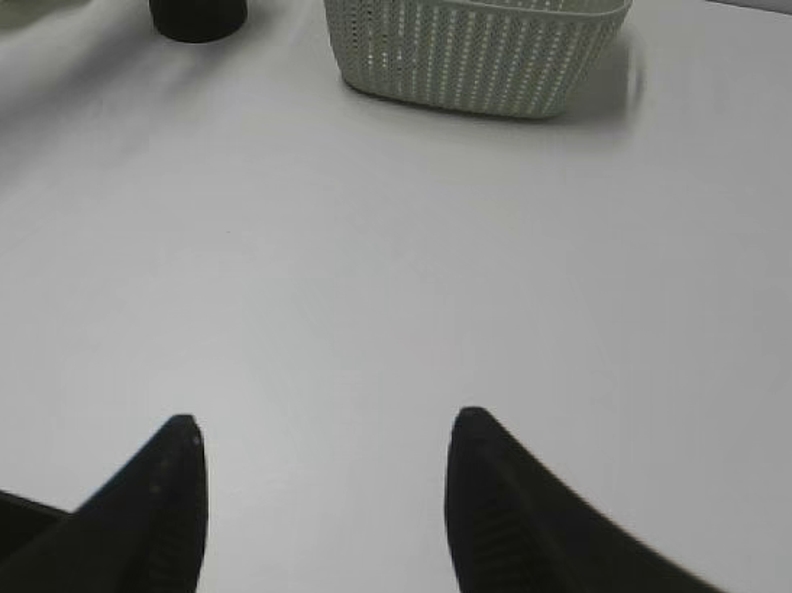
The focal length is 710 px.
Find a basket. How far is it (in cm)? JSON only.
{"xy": [477, 57], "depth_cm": 46.8}
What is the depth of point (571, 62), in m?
0.462
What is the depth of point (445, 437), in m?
0.367
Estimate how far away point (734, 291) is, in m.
0.423
